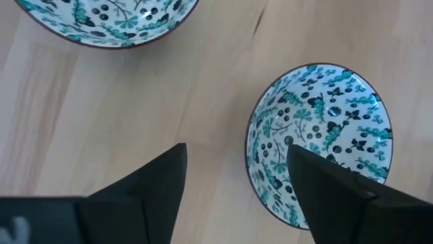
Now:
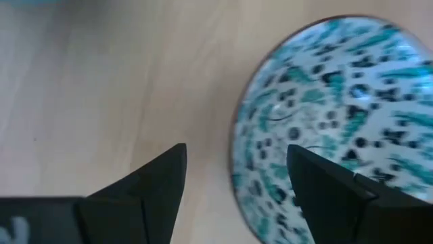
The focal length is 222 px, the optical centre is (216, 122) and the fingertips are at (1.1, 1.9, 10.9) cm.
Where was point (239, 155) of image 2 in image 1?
[250, 151]
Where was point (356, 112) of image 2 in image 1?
[334, 127]
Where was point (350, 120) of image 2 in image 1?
[329, 132]
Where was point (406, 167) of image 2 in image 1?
[366, 165]
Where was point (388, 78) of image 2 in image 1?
[352, 103]
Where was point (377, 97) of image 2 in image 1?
[346, 116]
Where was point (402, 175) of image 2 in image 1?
[364, 171]
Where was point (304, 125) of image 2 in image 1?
[295, 135]
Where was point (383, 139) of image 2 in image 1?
[351, 147]
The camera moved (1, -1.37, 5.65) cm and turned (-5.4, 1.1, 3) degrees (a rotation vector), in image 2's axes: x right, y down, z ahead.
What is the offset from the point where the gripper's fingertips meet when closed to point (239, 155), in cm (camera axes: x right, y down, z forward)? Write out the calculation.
Match in image 1: (250, 151)
Lens distortion: small
Corrected for the turn = (250, 151) rotated by (5.4, -1.1, -3) degrees = (246, 128)
Parallax in y = 128 - 155 = -27 px
Pixels from centre = 128 - 122 = 6 px
Depth = (focal length × move down - pixels from centre × move ahead) / parallax = (222 × (-1.37) - 6 × 5.65) / (-27) = (-304.14 - 33.9) / (-27) = -338.04 / (-27) = 12.5 cm
Right of the camera = (x - centre x) × depth / focal length = (239 - 216) × 12.5 / 222 = 1.3 cm
Down from the camera = (y - centre y) × depth / focal length = (155 - 122) × 12.5 / 222 = 1.9 cm
From the fingertips = (right, down, depth) - fingertips = (1.3, 1.9, 12.5) - (1.1, 1.9, 10.9) = (0.2, 0.0, 1.6) cm
Would the fingertips close on that exact spot? maybe
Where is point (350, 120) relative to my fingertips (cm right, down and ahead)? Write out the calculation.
Match in image 1: (329, 132)
Lens distortion: small
Corrected for the turn = (329, 132) rotated by (5.4, -1.1, -3) degrees = (324, 105)
Parallax in x = 324 - 350 = -26 px
Pixels from centre = 324 - 216 = 108 px
Depth = (focal length × move right - pixels from centre × move ahead) / parallax = (222 × 1 - 108 × 5.65) / (-26) = (222 - 610.2) / (-26) = -388.2 / (-26) = 14.9 cm
Right of the camera = (x - centre x) × depth / focal length = (350 - 216) × 14.9 / 222 = 9.0 cm
Down from the camera = (y - centre y) × depth / focal length = (120 - 122) × 14.9 / 222 = -0.1 cm
From the fingertips = (right, down, depth) - fingertips = (9.0, -0.1, 14.9) - (1.1, 1.9, 10.9) = (7.9, -2.0, 4.0) cm
Would the fingertips close on that exact spot? no
